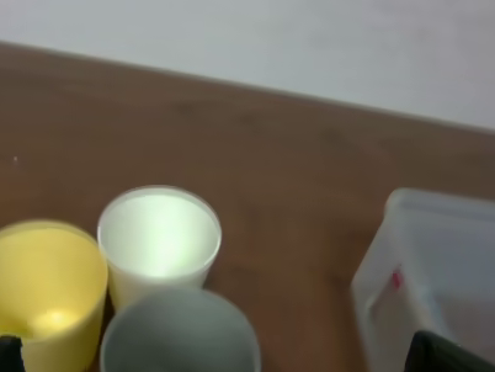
[request] Seen from the wrist camera, is moving the white cup at 159,228 toward the yellow cup at 33,272 a move to the right or to the left? Format: JSON
[reply] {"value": "left"}
[request] With the pale grey cup at 181,361 as the reference, is the yellow cup at 33,272 down or up on screen? Format: JSON
[reply] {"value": "up"}
[request] The pale grey cup at 181,361 needs to end up where the white cup at 159,228 is; how far left/right, up/down and forward/back should it go by the camera's axes? (in centimetres) Roughly is fine. Use signs: + is left and up and forward. Format: JSON
[reply] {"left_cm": 2, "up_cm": 8, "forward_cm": 3}
